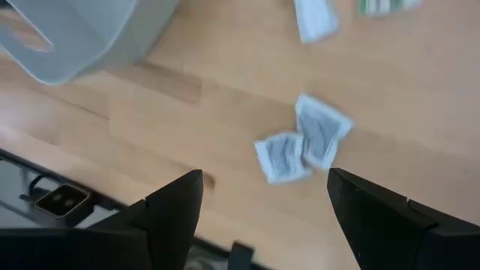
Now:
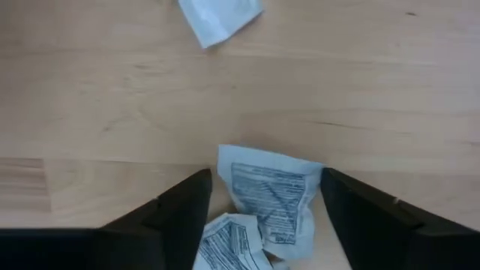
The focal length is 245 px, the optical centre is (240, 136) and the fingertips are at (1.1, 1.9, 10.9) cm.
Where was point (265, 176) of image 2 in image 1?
[319, 117]
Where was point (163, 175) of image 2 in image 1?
[265, 104]
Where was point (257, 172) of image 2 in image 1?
[316, 113]
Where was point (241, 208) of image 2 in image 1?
[299, 129]
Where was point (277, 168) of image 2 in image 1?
[328, 115]
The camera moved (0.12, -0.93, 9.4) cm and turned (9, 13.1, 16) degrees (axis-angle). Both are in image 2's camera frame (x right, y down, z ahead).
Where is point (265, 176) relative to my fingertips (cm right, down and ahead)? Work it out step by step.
Same point in image 1: (319, 117)
Lens distortion: small
Without the rotation = (319, 117) rotated by (-9, -13.1, -16) degrees = (258, 143)
Shift in y = 143 - 176 = -33 px
Pixels from centre = 143 - 136 = 7 px
Depth = (focal length * move down - pixels from centre * move ahead) / shift = (245 * (-0.93) - 7 * 9.4) / (-33) = (-227.85 - 65.8) / (-33) = -293.65 / (-33) = 8.9 cm
Right of the camera = (x - centre x) * depth / focal length = (265 - 240) * 8.9 / 245 = 0.9 cm
Down from the camera = (y - centre y) * depth / focal length = (176 - 136) * 8.9 / 245 = 1.5 cm
From the fingertips = (right, down, depth) - fingertips = (0.9, 1.5, 8.9) - (1.1, 1.9, 10.9) = (-0.2, -0.4, -2.0) cm
Between the fingers? maybe
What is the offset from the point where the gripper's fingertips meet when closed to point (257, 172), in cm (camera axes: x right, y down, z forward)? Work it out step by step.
Same point in image 1: (316, 113)
Lens distortion: small
Without the rotation = (316, 113) rotated by (-9, -13.1, -16) degrees = (254, 140)
Shift in y = 140 - 172 = -32 px
Pixels from centre = 140 - 136 = 4 px
Depth = (focal length * move down - pixels from centre * move ahead) / shift = (245 * (-0.93) - 4 * 9.4) / (-32) = (-227.85 - 37.6) / (-32) = -265.45 / (-32) = 8.3 cm
Right of the camera = (x - centre x) * depth / focal length = (257 - 240) * 8.3 / 245 = 0.6 cm
Down from the camera = (y - centre y) * depth / focal length = (172 - 136) * 8.3 / 245 = 1.2 cm
From the fingertips = (right, down, depth) - fingertips = (0.6, 1.2, 8.3) - (1.1, 1.9, 10.9) = (-0.5, -0.7, -2.6) cm
Between the fingers? maybe
